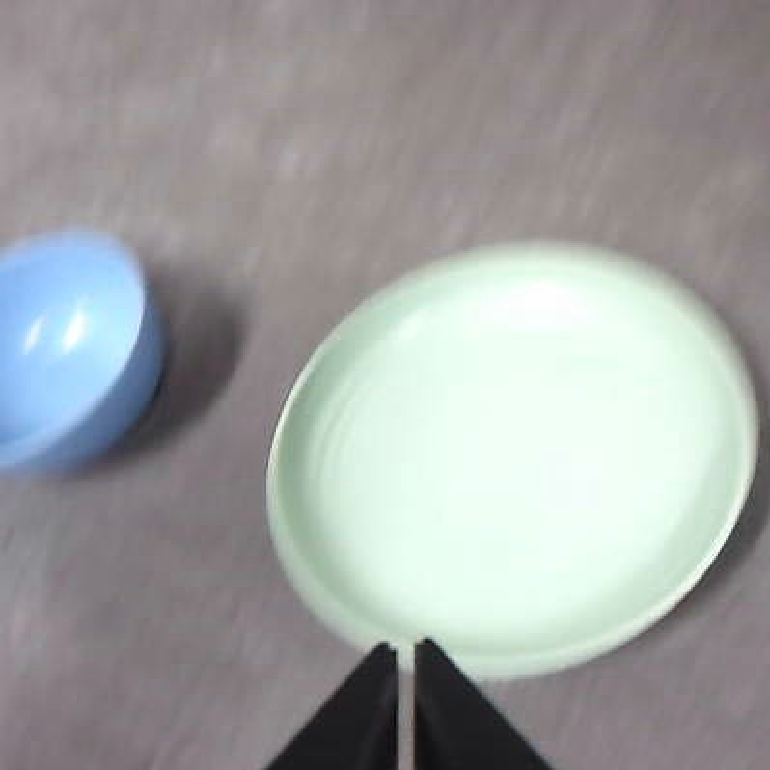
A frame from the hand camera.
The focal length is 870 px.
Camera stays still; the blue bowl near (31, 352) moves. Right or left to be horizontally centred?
Right

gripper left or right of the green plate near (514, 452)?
Left

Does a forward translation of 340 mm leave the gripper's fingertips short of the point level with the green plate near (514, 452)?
No

